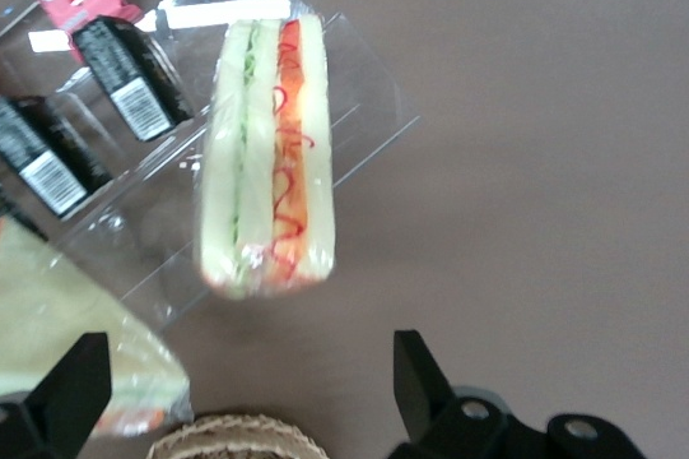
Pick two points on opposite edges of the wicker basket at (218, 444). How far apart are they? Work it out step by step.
Real span ≈ 14.0 cm
Edge pixels: (156, 443), (313, 443)
Span in pixels = 313 − 156 = 157 px
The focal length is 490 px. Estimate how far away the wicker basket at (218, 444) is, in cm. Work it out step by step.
Depth = focal length × real span / span in pixels = 490 × 14.0 / 157 = 43.7 cm
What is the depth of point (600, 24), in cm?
42.6
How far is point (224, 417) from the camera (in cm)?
44.5
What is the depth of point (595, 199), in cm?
44.9
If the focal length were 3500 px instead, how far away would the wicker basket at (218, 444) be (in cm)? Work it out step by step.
Depth = focal length × real span / span in pixels = 3500 × 14.0 / 157 = 312.1 cm
